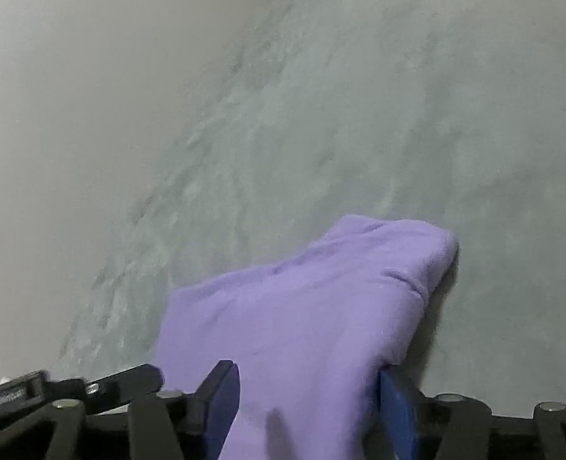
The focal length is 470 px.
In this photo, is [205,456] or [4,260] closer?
[205,456]

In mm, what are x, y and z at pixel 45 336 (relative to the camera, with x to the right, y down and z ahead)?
(-687, 293, 1195)

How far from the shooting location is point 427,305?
0.17 meters

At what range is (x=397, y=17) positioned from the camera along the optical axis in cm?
43.3

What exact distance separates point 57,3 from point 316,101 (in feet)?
4.86

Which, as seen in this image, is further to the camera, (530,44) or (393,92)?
(393,92)

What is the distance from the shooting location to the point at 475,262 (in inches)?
7.38

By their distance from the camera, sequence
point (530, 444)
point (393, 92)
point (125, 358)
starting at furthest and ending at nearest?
point (125, 358)
point (393, 92)
point (530, 444)

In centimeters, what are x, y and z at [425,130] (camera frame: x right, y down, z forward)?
(8.8, -6.3, 27.7)

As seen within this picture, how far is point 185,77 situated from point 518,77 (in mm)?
1627

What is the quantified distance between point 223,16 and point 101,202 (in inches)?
40.99

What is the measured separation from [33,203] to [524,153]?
4.451 ft

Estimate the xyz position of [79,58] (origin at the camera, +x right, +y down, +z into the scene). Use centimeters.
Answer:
(-70.7, -60.0, 143.9)

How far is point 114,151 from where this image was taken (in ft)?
4.78

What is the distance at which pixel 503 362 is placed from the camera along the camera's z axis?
0.15m

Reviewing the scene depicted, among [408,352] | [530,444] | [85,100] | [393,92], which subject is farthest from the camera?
[85,100]

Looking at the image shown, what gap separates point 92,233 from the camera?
53.09 inches

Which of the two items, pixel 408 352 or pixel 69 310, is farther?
pixel 69 310

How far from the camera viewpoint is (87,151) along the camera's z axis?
1.40 meters

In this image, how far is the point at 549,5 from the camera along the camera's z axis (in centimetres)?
25.4

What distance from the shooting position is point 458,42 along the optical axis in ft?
1.02

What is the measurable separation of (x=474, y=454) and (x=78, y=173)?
1.47 m

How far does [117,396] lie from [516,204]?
22.8 centimetres
